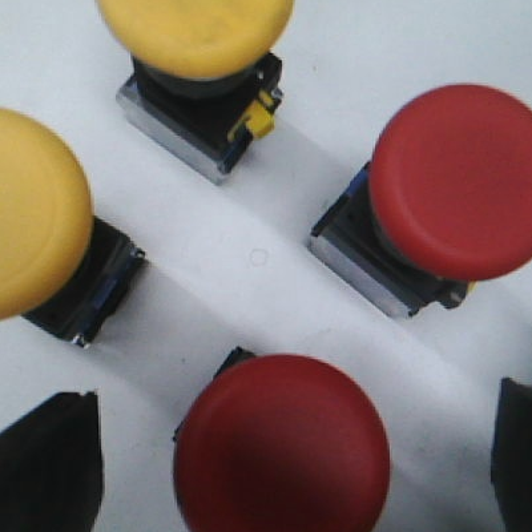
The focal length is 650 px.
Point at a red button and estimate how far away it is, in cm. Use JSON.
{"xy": [283, 460], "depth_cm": 11.6}
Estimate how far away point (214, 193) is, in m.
0.199
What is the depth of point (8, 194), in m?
0.115
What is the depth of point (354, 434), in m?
0.118
